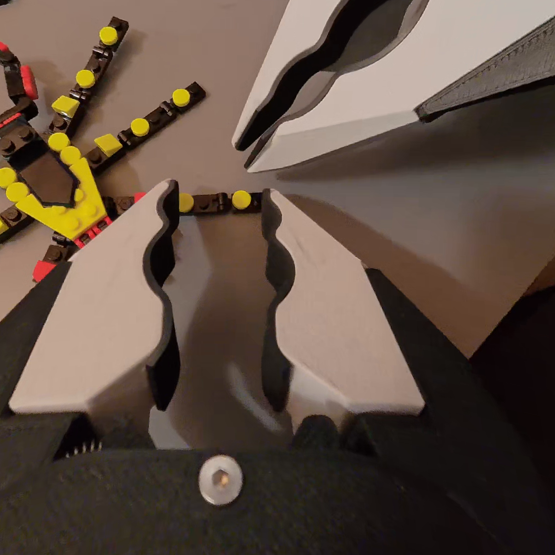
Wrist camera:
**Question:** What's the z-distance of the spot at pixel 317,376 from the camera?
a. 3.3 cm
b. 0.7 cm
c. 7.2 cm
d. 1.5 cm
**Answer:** c

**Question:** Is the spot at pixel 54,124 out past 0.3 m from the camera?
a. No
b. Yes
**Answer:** a

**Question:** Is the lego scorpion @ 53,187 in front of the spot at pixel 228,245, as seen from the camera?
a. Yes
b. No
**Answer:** a

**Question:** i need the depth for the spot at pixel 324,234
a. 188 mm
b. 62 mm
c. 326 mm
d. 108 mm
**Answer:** d

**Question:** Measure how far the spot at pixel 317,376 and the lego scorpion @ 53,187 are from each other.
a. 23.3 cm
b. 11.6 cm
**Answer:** b

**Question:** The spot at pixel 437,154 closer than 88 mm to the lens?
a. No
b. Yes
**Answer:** a

